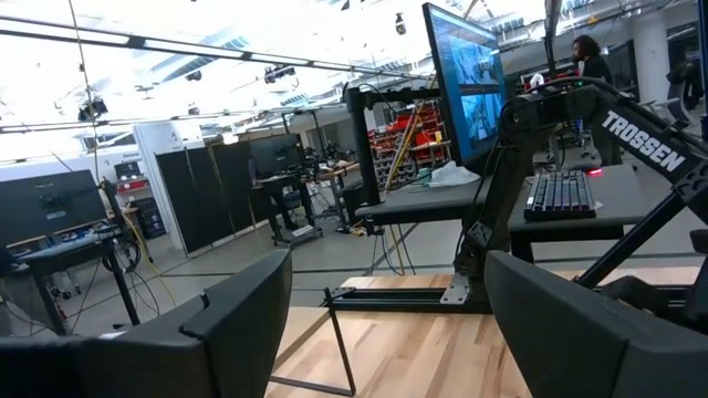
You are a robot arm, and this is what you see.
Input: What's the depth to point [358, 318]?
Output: 786 mm.
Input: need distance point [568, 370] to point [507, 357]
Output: 559 mm.
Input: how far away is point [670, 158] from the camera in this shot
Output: 389 mm.
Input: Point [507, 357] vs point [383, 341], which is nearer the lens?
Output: Point [507, 357].
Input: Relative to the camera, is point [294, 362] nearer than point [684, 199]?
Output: No.
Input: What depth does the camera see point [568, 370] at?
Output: 71 mm.
